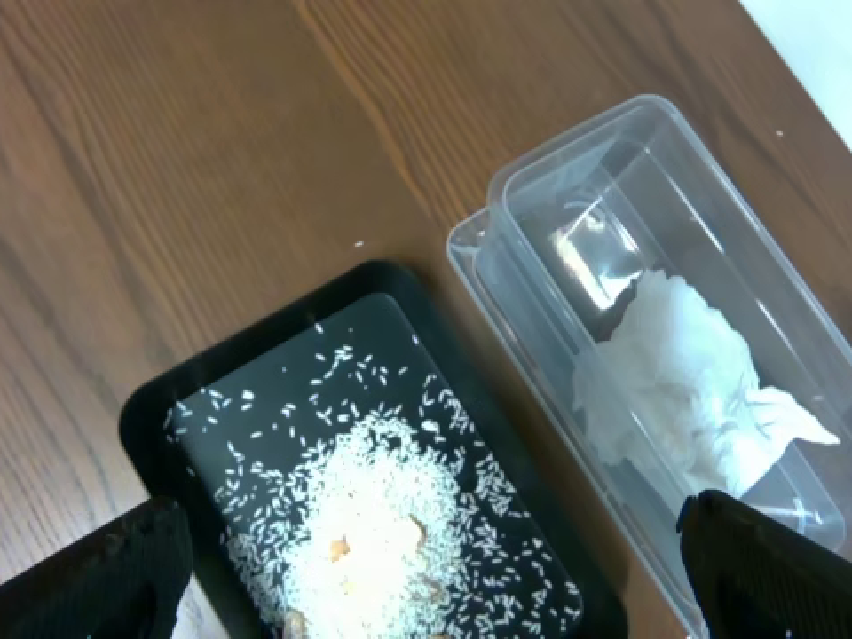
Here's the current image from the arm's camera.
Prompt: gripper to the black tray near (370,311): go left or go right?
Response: left

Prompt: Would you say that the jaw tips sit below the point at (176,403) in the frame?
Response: yes

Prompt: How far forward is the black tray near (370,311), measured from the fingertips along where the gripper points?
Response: about 28.0 cm

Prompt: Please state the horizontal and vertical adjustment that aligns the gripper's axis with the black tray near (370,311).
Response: left: 4.1 cm, down: 9.3 cm

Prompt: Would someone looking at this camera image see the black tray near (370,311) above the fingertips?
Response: yes

